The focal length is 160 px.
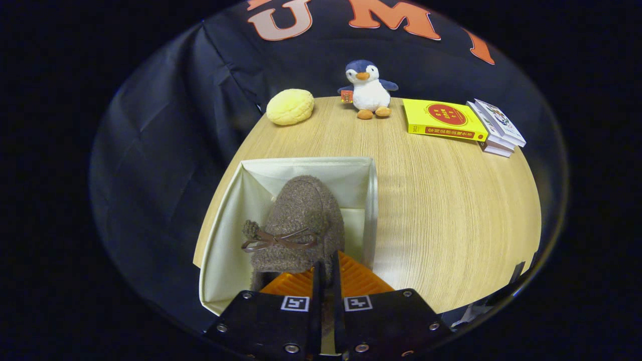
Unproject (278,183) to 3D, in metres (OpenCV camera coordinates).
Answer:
(-0.079, -0.007, 0.266)

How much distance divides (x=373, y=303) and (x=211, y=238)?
214mm

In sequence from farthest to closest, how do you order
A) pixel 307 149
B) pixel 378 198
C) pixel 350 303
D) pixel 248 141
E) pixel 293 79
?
pixel 293 79 → pixel 248 141 → pixel 307 149 → pixel 378 198 → pixel 350 303

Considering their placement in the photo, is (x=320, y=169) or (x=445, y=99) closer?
(x=320, y=169)

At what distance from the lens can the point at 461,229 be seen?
0.820ft

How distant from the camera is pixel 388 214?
1.030 ft

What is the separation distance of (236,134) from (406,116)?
92.6 centimetres

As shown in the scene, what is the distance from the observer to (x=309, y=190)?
0.17 meters

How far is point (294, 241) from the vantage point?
12.8 centimetres

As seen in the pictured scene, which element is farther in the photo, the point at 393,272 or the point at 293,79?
the point at 293,79

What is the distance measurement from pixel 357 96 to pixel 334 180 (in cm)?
39.1

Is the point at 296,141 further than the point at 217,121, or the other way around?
the point at 217,121

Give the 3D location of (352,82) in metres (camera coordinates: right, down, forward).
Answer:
(0.085, -0.375, 0.410)

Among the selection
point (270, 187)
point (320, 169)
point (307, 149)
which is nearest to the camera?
point (320, 169)

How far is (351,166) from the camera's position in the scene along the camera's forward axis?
0.656ft

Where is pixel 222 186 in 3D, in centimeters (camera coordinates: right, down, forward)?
(-31.3, -0.3, 43.2)

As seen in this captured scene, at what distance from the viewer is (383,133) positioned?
0.44 m

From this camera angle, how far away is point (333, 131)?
1.578ft

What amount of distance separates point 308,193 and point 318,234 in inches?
2.12

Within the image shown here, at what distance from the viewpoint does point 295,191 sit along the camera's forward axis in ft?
0.58

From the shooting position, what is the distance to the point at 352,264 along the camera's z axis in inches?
4.58

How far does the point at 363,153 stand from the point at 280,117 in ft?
0.98

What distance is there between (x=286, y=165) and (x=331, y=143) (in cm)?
26.8
